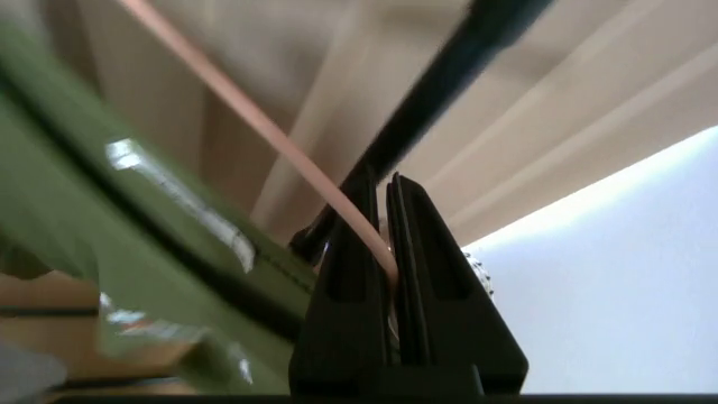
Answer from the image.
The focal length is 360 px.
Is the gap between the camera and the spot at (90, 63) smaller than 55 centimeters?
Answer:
yes
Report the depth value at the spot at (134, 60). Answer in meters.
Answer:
I'd estimate 0.385 meters.
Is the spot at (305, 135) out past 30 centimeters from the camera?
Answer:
yes
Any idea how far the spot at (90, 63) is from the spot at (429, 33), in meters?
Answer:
About 0.384 meters apart.
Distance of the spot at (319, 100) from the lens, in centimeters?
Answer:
About 49.7 centimeters from the camera.
